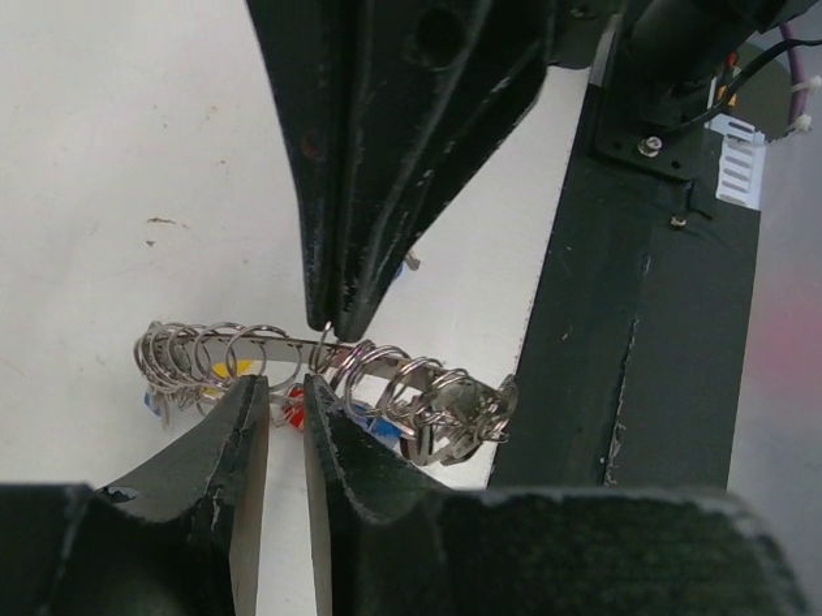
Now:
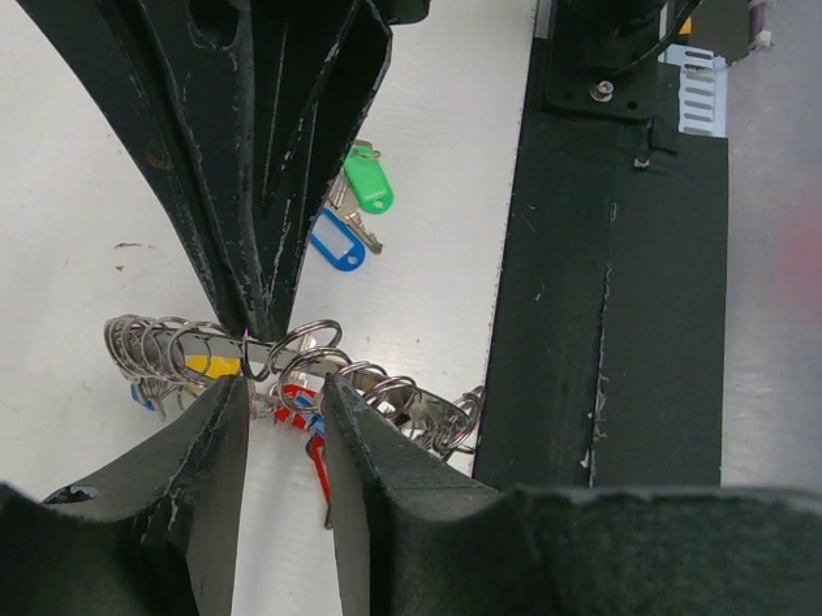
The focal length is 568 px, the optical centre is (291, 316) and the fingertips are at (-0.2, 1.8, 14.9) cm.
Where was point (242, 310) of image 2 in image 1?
[336, 309]
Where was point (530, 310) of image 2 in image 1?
[556, 348]
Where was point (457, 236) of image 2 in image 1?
[495, 265]
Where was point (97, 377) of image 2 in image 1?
[112, 351]
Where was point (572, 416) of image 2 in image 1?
[585, 458]
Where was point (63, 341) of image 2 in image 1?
[80, 310]
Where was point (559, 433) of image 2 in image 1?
[570, 472]
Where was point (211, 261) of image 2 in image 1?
[325, 255]
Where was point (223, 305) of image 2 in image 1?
[319, 299]
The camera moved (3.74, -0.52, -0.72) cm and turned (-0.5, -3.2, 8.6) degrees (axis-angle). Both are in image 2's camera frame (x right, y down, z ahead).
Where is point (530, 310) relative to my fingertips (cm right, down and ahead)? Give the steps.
In image 1: (556, 348)
Lens distortion: small
With the camera's turn undone = (556, 348) rotated by (0.5, 3.2, -8.6) degrees = (597, 300)
Parallax in x = 597 - 530 = 67 px
Pixels from centre = 597 - 291 = 306 px
Depth = (focal length * move right - pixels from centre * move ahead) / parallax = (568 * 3.74 - 306 * (-0.72)) / 67 = (2124.32 - (-220.32)) / 67 = 2344.64 / 67 = 35.0 cm
Right of the camera = (x - centre x) * depth / focal length = (530 - 291) * 35.0 / 568 = 14.7 cm
Down from the camera = (y - centre y) * depth / focal length = (310 - 316) * 35.0 / 568 = -0.4 cm
From the fingertips = (right, down, depth) - fingertips = (14.7, -0.4, 35.0) - (-0.2, 1.8, 14.9) = (14.9, -2.2, 20.1) cm
Would closing now pinch that exact spot? no
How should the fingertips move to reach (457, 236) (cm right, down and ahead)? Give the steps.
In image 1: (495, 265)
Lens distortion: small
With the camera's turn undone = (495, 265) rotated by (0.5, 3.2, -8.6) degrees = (521, 226)
Parallax in x = 521 - 457 = 64 px
Pixels from centre = 521 - 291 = 230 px
Depth = (focal length * move right - pixels from centre * move ahead) / parallax = (568 * 3.74 - 230 * (-0.72)) / 64 = (2124.32 - (-165.6)) / 64 = 2289.92 / 64 = 35.8 cm
Right of the camera = (x - centre x) * depth / focal length = (457 - 291) * 35.8 / 568 = 10.5 cm
Down from the camera = (y - centre y) * depth / focal length = (236 - 316) * 35.8 / 568 = -5.0 cm
From the fingertips = (right, down, depth) - fingertips = (10.5, -5.0, 35.8) - (-0.2, 1.8, 14.9) = (10.7, -6.8, 20.9) cm
Would closing now pinch that exact spot? no
